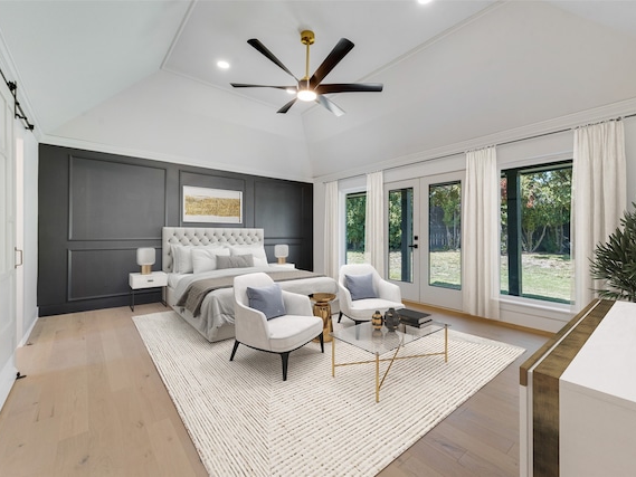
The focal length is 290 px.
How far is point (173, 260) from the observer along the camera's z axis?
517 cm

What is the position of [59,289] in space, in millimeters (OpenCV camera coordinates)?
(-3866, 773, 4510)

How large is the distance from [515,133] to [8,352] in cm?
585

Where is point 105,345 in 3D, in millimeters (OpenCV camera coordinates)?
(-2360, 1197, 3331)

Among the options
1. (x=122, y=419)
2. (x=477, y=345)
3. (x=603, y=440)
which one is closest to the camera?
(x=603, y=440)

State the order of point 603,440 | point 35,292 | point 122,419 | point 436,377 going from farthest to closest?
point 35,292
point 436,377
point 122,419
point 603,440

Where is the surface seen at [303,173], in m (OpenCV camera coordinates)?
(-0.34, -1.58, 7.09)

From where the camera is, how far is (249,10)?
9.94 feet

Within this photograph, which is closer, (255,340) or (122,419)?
(122,419)

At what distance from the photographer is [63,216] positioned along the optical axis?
453cm

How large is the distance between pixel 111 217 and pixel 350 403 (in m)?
4.85

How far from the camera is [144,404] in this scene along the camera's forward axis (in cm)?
219

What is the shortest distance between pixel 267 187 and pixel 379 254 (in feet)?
9.69

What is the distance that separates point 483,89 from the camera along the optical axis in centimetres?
363

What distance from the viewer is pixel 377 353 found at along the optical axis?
2152mm

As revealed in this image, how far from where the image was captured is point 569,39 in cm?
283

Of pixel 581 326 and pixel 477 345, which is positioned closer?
pixel 581 326

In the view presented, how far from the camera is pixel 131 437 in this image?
6.04 feet

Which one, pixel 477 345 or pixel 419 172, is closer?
pixel 477 345

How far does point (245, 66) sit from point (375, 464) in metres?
4.56

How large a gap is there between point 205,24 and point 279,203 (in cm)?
396

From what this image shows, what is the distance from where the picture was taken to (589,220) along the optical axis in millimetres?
3257

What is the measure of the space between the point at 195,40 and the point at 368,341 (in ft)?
12.9
